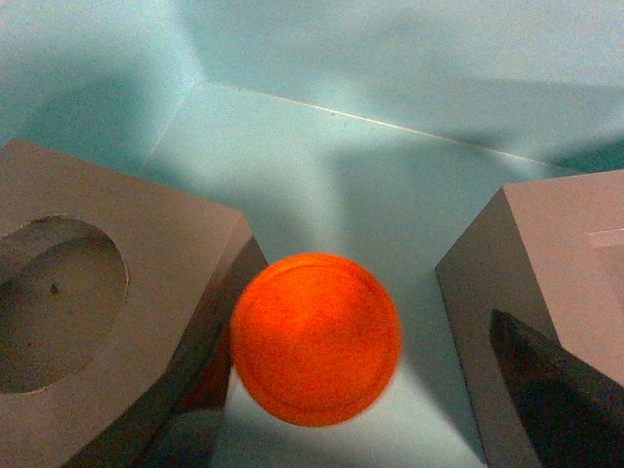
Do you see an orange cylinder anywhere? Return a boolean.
True

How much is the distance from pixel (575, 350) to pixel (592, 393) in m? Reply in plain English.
Roughly 0.037m.

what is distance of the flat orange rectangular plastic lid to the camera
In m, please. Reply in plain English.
I can't find the flat orange rectangular plastic lid in this picture.

